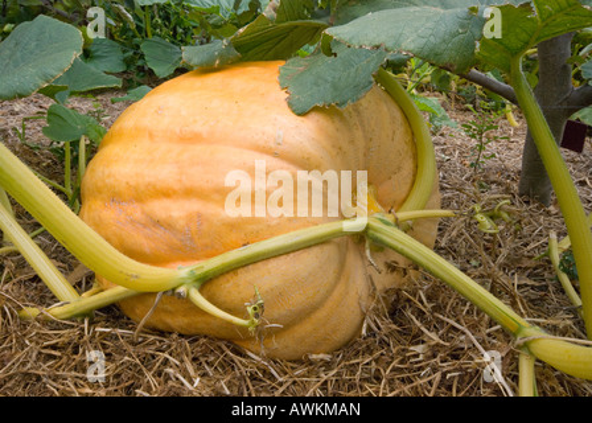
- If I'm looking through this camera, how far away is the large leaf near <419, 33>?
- about 137.3 cm
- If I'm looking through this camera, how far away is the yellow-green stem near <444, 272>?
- about 147.0 cm
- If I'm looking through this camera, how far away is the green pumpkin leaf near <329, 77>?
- about 157.9 cm
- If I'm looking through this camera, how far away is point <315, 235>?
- about 147.0 cm
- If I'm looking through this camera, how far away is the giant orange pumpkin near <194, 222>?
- about 149.5 cm
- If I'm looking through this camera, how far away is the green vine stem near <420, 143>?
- about 170.7 cm
